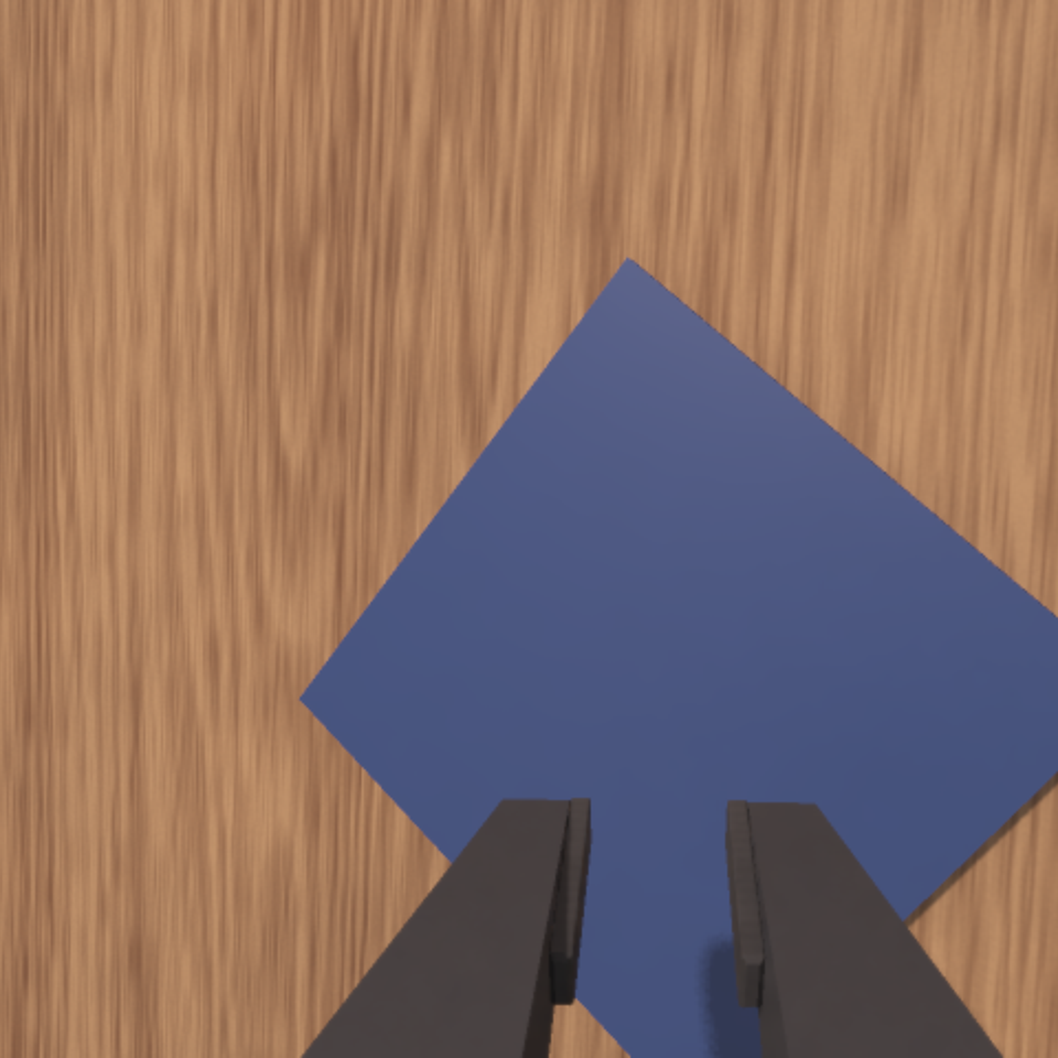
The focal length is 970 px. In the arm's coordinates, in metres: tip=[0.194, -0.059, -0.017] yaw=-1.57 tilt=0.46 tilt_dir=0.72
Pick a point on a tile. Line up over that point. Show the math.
Tile: at (702, 657)
Where the gripper would land: (760, 713)
Offset right in the picture ≈ -0.009 m
Offset up in the picture ≈ 0.008 m
Picture right, in the arm's axes = (cos(yaw), sin(yaw)) = (cos(-1.57), sin(-1.57)) = (0.001, -1.000)
Picture up, in the arm's axes = (-sin(yaw), cos(yaw)) = (1.000, 0.001)
Move = offset right * picture right + offset up * picture up = -0.009 * (0.001, -1.000) + 0.008 * (1.000, 0.001) = (0.008, 0.009) m
Target = tip + move = (0.194, -0.059) + (0.008, 0.009) = (0.202, -0.050) m
Distance to move = sqrt(0.008^2 + 0.009^2) = 0.012 m
Lined up to begin with (within 0.02 m)? 0.012 < 0.02, so yes
